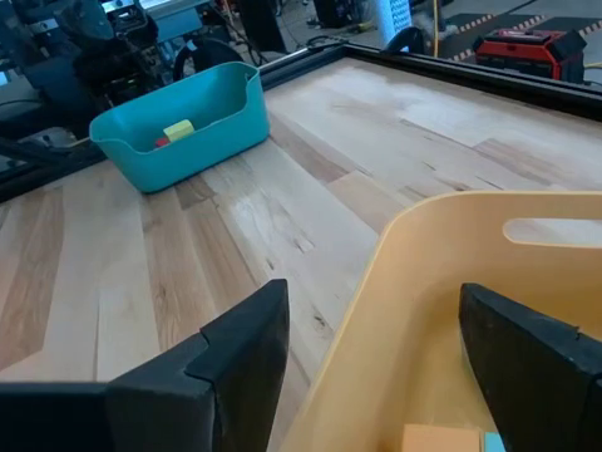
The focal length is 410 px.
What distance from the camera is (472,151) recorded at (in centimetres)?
35.1

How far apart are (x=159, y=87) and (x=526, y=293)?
620mm

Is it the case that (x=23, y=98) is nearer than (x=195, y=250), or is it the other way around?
(x=195, y=250)

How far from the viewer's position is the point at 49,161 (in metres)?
0.649

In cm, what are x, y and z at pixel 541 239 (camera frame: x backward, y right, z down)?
(-24.5, 15.5, 0.8)

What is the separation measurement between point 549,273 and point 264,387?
0.156m

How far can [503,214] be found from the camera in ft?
0.570

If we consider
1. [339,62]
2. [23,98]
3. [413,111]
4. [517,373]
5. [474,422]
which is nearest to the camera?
[517,373]

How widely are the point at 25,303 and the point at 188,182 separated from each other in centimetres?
19.7

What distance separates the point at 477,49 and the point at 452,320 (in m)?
2.442

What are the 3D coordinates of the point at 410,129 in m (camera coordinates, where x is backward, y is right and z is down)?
(-0.421, 0.117, -0.102)

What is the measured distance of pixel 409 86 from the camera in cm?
52.8

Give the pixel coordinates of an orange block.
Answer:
(442,441)

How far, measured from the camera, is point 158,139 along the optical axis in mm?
595

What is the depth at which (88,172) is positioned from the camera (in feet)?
2.060

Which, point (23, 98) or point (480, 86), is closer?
point (480, 86)

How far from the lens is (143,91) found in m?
0.642

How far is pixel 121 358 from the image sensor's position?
281 millimetres
